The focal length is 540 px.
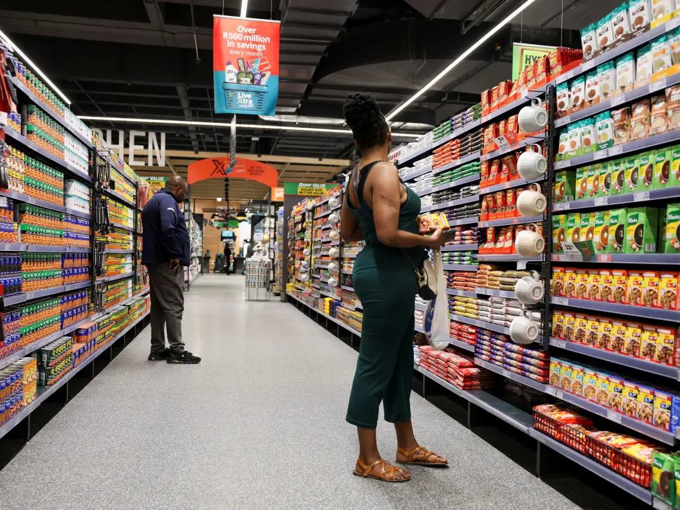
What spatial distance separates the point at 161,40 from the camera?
949cm

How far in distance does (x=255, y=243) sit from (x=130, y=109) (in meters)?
15.7

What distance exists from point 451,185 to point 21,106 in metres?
2.99

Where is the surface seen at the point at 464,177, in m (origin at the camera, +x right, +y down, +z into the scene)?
(0.92, -0.58, 3.99)

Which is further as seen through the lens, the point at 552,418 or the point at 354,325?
the point at 354,325

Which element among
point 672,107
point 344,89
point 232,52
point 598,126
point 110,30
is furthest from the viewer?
point 344,89

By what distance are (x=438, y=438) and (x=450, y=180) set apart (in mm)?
1981

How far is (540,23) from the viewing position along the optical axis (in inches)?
294

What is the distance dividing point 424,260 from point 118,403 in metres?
2.62

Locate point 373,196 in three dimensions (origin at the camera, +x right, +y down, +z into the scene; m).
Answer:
(0.16, -0.27, 2.52)

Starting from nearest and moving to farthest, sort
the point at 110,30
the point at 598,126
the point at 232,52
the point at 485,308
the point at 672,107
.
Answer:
the point at 672,107 → the point at 598,126 → the point at 485,308 → the point at 232,52 → the point at 110,30

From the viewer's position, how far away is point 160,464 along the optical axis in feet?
9.16

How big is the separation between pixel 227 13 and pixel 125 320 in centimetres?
534

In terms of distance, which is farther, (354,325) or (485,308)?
(354,325)

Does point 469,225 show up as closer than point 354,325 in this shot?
Yes

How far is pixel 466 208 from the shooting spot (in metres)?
4.00

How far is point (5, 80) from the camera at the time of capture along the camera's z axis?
251 cm

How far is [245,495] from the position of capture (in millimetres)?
2434

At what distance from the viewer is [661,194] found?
2.18 metres

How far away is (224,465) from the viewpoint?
9.16 ft

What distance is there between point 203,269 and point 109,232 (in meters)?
27.9

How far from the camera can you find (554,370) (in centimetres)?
283

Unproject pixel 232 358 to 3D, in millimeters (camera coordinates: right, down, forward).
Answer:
(-1160, 1119, 5808)
